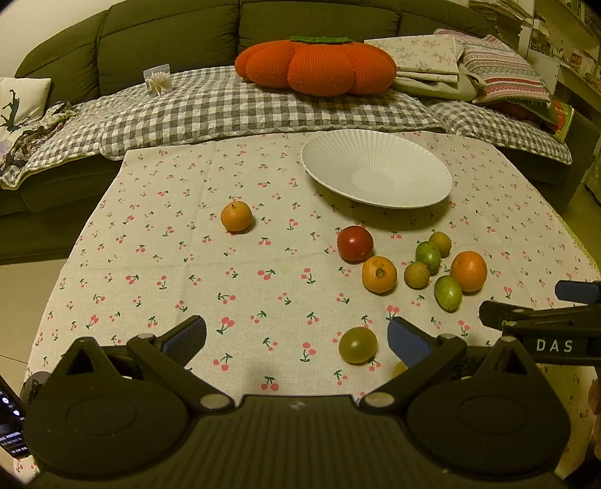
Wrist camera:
Does the right side of the frame lie nearer to the small orange seen at column 468, row 267 than the left side does? yes
If the small orange seen at column 468, row 267 were used as a stand-in for the size of the orange pumpkin cushion seen at column 320, row 67, would that underestimate or overestimate the size of the orange pumpkin cushion seen at column 320, row 67? underestimate
If a pointer landed on the small orange seen at column 468, row 267 when it was meant for the red tomato seen at column 355, row 242, which direction would correct it, left or right? left
